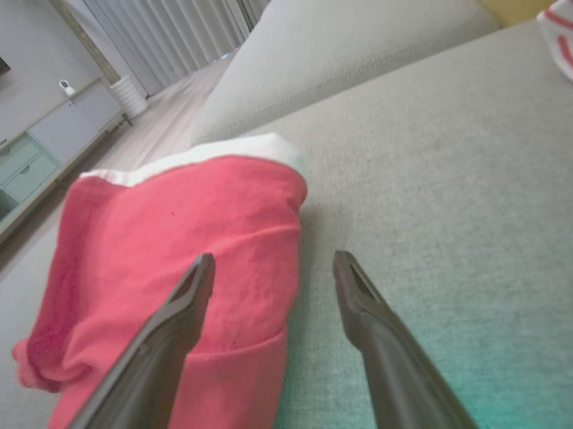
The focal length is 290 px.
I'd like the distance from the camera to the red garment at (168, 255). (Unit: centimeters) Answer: About 13.5 centimeters
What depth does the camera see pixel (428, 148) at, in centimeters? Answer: About 17.7 centimeters
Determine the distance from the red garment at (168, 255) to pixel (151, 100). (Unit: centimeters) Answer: About 392.3 centimeters
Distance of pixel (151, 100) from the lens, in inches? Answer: About 136.9 inches
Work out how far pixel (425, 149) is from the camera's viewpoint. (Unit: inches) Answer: About 7.0 inches
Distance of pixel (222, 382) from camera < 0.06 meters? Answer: Nope
